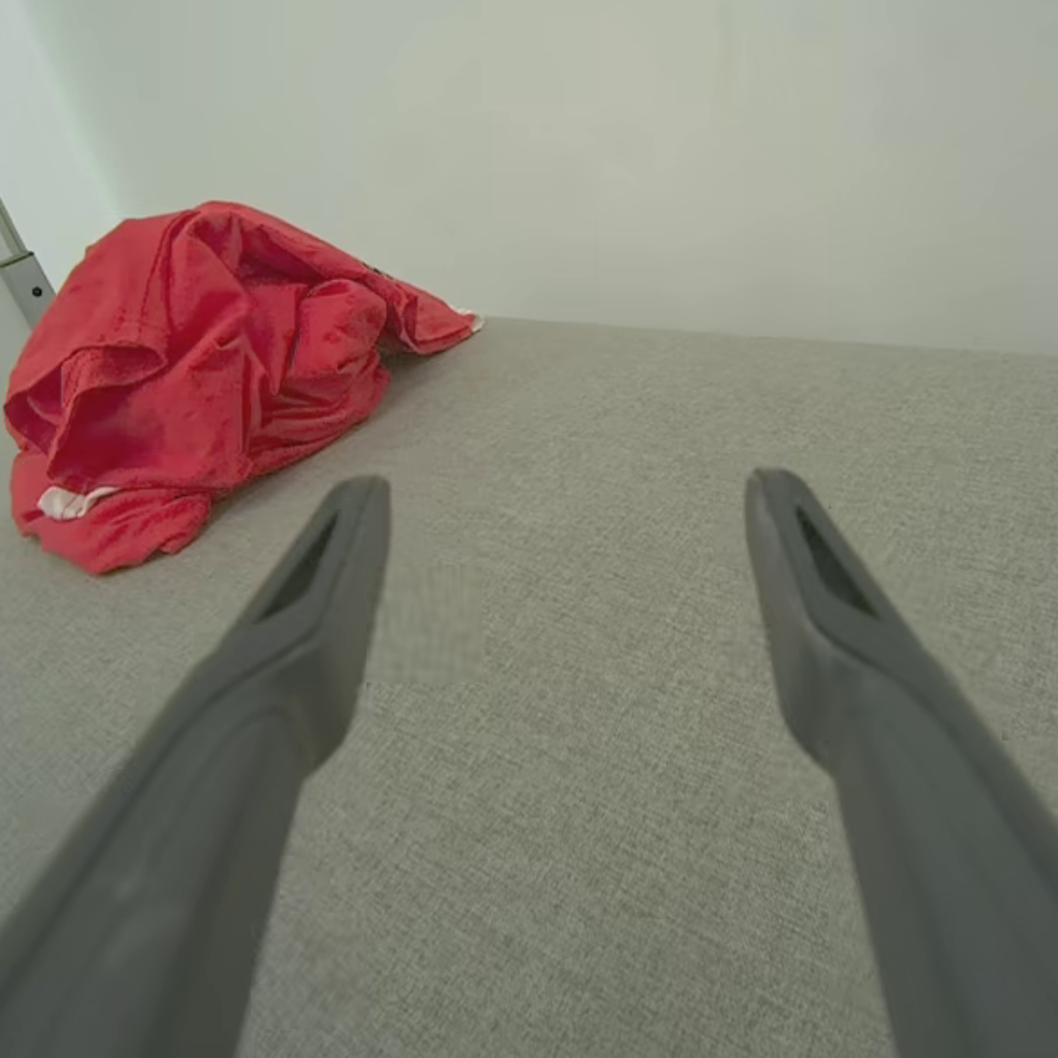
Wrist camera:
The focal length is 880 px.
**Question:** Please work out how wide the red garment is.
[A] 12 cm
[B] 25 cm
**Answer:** A

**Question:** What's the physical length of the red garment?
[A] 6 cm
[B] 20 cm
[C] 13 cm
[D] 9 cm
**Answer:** B

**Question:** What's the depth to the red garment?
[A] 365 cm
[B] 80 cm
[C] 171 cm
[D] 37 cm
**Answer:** D

